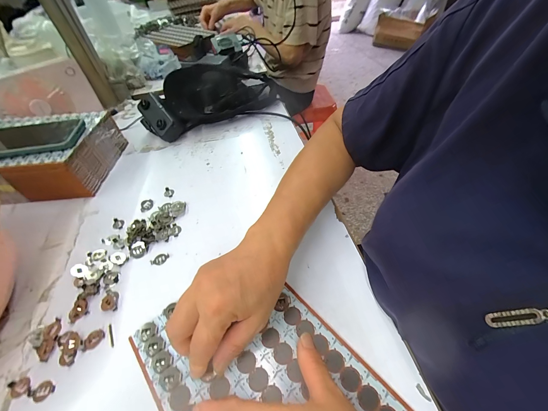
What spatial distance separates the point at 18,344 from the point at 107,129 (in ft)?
1.115

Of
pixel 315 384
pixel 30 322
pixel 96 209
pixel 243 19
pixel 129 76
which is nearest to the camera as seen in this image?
pixel 315 384

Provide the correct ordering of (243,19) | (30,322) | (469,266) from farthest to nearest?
(243,19) → (30,322) → (469,266)

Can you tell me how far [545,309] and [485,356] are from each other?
0.151 feet

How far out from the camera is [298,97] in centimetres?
105.4

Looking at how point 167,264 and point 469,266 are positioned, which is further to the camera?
point 167,264

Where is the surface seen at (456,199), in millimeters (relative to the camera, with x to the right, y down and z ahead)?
(133, -4, 182)

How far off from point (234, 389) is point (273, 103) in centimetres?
52.5

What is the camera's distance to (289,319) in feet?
0.842

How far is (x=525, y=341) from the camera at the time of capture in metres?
0.141

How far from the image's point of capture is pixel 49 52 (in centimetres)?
55.4

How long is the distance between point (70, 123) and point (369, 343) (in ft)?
1.720

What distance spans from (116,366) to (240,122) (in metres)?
0.446

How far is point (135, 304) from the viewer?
0.281m

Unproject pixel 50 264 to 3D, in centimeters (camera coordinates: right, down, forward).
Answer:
(-29.7, 7.8, 33.1)

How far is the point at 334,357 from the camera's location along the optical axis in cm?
23.1

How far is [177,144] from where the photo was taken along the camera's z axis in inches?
19.53

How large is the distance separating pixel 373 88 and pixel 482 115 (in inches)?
5.06

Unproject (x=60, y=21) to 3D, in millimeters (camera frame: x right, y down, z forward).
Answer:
(-425, -366, 495)

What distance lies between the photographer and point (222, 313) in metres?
0.202

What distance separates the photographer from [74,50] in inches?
21.22

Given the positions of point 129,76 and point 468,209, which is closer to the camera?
point 468,209
